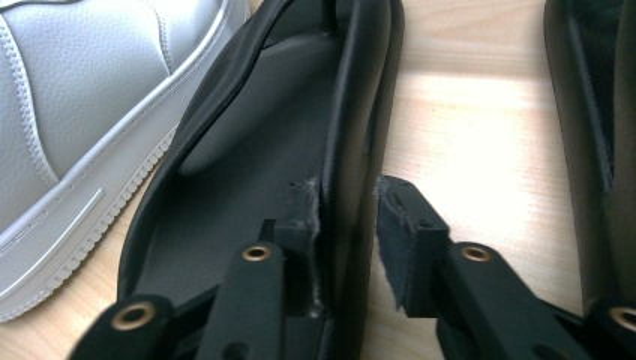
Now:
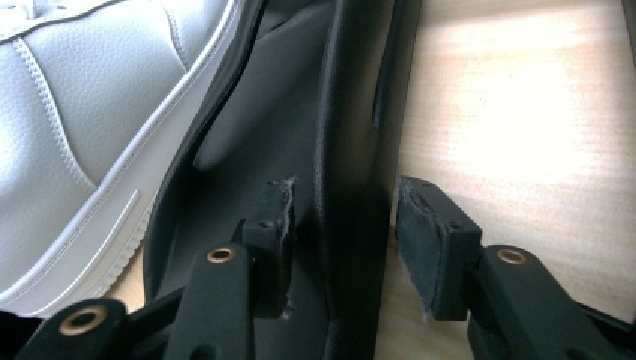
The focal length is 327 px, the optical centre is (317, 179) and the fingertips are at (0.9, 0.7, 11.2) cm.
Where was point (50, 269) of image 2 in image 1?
out of view
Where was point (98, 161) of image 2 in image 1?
[65, 153]
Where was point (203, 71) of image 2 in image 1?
[186, 77]
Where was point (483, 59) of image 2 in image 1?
[449, 107]
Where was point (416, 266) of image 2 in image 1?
[390, 264]
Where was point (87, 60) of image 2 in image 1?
[70, 48]
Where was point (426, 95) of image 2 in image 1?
[401, 130]
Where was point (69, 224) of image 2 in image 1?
[21, 217]
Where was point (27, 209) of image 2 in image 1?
out of view
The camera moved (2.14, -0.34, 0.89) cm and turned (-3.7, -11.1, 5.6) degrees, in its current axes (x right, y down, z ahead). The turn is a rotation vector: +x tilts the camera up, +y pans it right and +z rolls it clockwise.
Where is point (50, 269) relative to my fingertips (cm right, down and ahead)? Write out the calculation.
Match in image 1: out of view, so can't triangulate
Depth by eye ≈ 15.4 cm
Right of the camera = (x - centre x) × depth / focal length = (50 - 317) × 15.4 / 327 = -12.6 cm
Down from the camera = (y - centre y) × depth / focal length = (269 - 179) × 15.4 / 327 = 4.2 cm
Offset = (right, down, depth) - fingertips = (-12.6, 4.2, 15.4) - (0.9, 0.7, 11.2) = (-13.5, 3.5, 4.2) cm
Between the fingers? no
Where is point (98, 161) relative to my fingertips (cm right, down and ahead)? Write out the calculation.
Match in image 1: (65, 153)
Lens distortion: small
With the camera's turn undone = (65, 153) rotated by (3.7, 11.1, -5.6) degrees = (151, 155)
Shift in x = 151 - 98 = 53 px
Pixels from centre = 151 - 317 = -166 px
Depth = (focal length × move right - pixels from centre × move ahead) / shift = (327 × 2.14 - (-166) × 0.89) / 53 = (699.78 - (-147.74)) / 53 = 847.52 / 53 = 16.0 cm
Right of the camera = (x - centre x) × depth / focal length = (98 - 317) × 16.0 / 327 = -10.7 cm
Down from the camera = (y - centre y) × depth / focal length = (161 - 179) × 16.0 / 327 = -0.9 cm
Offset = (right, down, depth) - fingertips = (-10.7, -0.9, 16.0) - (0.9, 0.7, 11.2) = (-11.6, -1.6, 4.8) cm
Between the fingers? no
